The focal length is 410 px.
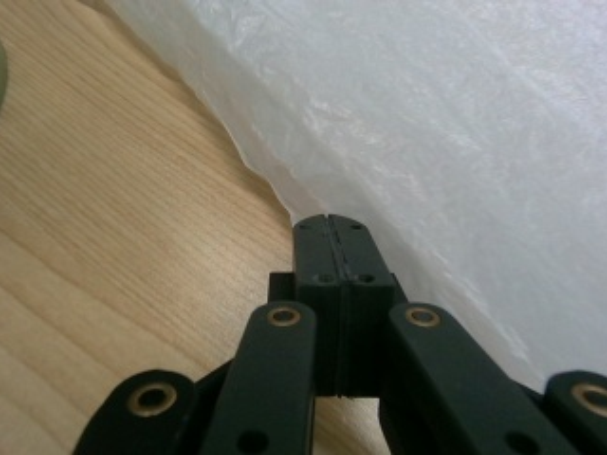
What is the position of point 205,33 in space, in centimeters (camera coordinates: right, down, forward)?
(-4.0, -7.9, 16.5)

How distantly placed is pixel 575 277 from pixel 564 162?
44 mm

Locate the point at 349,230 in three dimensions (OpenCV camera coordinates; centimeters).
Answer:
(1.1, 0.1, 9.7)

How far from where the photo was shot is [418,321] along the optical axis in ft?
0.233

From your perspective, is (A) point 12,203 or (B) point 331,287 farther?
(A) point 12,203

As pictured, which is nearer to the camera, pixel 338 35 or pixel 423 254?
pixel 423 254

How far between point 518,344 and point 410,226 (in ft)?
0.136

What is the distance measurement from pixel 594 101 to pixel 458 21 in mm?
64

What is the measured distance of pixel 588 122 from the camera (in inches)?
5.88

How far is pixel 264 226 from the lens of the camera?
12.5 cm

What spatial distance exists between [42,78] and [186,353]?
0.125 metres

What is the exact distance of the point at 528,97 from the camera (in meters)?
0.155

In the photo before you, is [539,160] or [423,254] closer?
[423,254]

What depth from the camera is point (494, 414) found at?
0.164 feet

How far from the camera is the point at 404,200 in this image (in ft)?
0.417

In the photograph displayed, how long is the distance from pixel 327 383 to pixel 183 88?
4.82 inches

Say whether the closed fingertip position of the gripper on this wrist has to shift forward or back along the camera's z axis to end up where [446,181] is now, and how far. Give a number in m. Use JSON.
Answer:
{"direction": "forward", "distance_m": 0.022}

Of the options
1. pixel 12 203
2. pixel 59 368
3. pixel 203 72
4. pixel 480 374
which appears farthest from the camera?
pixel 203 72

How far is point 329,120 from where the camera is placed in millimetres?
145

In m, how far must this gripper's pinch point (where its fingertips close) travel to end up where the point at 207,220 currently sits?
0.038

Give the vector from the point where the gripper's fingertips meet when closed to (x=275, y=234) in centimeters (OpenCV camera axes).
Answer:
(-1.4, -0.4, 1.1)

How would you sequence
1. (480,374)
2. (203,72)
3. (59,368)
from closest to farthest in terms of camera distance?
1. (480,374)
2. (59,368)
3. (203,72)

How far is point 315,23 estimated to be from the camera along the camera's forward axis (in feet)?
0.577

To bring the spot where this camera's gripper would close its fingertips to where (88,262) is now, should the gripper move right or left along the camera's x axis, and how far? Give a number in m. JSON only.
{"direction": "left", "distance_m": 0.068}

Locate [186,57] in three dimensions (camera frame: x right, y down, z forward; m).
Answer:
(-0.046, -0.067, 0.161)

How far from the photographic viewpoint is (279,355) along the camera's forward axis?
61 mm

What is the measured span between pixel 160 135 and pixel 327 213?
0.069 metres
